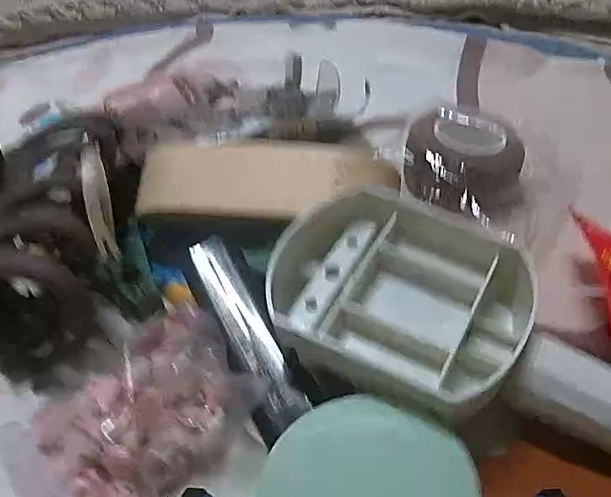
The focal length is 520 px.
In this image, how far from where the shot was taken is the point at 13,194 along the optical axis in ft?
0.445

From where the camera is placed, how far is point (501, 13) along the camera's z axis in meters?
0.445

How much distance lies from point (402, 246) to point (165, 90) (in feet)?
0.449

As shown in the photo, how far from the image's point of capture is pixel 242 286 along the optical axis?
14.5 cm

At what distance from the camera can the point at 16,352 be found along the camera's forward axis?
145 mm

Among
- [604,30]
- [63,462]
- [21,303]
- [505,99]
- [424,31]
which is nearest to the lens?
[63,462]

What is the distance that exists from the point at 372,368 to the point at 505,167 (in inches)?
4.31

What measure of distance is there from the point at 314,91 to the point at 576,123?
0.133 m

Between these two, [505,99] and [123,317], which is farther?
[505,99]

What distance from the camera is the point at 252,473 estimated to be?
0.395ft

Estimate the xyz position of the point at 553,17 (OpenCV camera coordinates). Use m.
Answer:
(0.225, -0.237, 0.432)

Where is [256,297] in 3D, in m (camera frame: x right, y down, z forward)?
(-0.013, 0.013, 0.142)

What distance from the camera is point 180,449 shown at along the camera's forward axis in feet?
0.371

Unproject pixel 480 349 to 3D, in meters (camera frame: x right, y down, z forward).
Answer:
(0.038, 0.022, 0.109)

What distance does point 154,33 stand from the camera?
1.071ft

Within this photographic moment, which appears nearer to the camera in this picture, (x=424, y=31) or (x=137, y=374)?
(x=137, y=374)

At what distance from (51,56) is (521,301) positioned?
0.373 m

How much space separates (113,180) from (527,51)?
240 millimetres

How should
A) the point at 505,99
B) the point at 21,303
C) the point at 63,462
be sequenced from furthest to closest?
the point at 505,99 → the point at 21,303 → the point at 63,462

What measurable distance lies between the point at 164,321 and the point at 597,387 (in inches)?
4.20

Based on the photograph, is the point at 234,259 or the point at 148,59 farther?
the point at 148,59

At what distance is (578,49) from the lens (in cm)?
29.9

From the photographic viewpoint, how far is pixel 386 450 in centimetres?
10.2
